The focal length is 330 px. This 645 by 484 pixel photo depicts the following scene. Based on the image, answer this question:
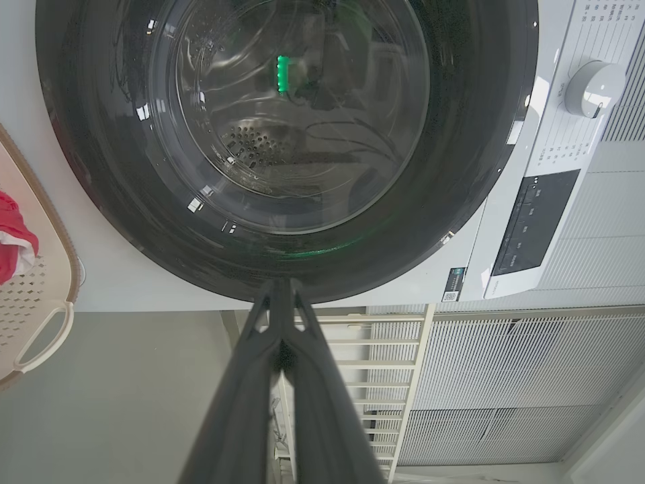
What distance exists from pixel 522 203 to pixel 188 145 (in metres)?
0.45

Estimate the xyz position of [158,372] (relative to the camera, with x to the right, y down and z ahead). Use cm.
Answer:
(-51.1, 41.0, 93.7)

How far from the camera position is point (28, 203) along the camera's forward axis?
0.37m

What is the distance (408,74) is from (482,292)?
0.34 meters

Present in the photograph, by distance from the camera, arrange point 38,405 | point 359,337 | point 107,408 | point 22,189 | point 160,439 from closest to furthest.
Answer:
point 22,189 < point 38,405 < point 107,408 < point 160,439 < point 359,337

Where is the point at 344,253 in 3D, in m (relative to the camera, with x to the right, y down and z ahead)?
(0.031, 0.016, 0.469)

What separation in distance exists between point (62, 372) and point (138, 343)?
0.931ft

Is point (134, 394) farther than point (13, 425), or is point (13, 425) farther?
point (134, 394)

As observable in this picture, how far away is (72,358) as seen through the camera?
0.57 m

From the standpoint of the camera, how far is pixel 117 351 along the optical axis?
721 mm

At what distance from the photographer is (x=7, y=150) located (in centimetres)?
32.1

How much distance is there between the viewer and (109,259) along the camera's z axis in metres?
0.45

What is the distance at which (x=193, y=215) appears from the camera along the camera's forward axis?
1.401ft

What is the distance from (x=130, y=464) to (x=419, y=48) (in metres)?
1.09

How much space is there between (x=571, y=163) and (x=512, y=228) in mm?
102

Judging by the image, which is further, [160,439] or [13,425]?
[160,439]

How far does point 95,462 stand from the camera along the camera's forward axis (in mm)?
628

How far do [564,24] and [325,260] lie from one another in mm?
369

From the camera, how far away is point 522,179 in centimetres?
43.9

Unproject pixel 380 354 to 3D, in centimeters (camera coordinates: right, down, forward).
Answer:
(31.8, 61.9, 180.0)

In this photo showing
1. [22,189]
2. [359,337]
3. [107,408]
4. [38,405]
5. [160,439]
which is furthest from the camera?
[359,337]

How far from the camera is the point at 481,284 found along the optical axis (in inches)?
20.55

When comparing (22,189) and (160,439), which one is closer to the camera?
(22,189)
